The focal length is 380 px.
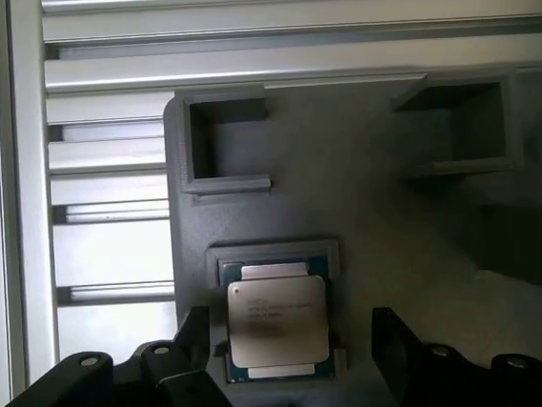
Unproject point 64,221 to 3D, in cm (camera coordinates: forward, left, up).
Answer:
(18.0, 10.1, -0.9)

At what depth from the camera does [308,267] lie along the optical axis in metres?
0.161

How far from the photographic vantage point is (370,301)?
17.4cm

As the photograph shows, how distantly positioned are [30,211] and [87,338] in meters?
0.067

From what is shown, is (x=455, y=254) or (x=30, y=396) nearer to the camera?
(x=30, y=396)

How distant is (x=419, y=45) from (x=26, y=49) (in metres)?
0.190

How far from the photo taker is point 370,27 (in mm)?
180

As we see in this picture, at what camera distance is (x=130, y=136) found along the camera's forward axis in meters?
0.178

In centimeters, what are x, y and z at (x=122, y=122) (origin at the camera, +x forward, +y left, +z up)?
(17.8, 7.2, 3.9)

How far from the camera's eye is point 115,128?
17.8 centimetres

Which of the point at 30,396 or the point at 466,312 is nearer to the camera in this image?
the point at 30,396

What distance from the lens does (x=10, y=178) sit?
17.9cm

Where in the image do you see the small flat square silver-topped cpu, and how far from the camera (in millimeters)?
(277, 322), 157 millimeters

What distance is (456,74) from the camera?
138 mm

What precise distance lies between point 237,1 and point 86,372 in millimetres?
168

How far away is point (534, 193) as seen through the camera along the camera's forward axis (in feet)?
0.573

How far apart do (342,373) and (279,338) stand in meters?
0.032
